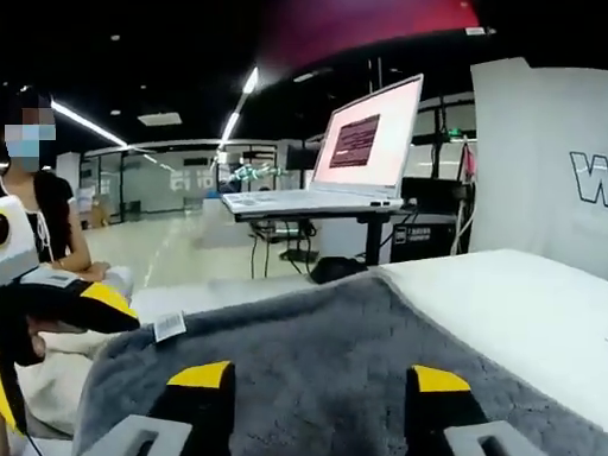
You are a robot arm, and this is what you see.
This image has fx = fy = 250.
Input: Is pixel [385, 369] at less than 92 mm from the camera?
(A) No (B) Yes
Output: (A)
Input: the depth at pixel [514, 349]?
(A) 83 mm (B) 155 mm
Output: (B)
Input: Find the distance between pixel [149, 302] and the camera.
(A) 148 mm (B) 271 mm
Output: (B)
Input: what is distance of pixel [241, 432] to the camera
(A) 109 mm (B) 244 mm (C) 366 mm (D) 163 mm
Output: (A)
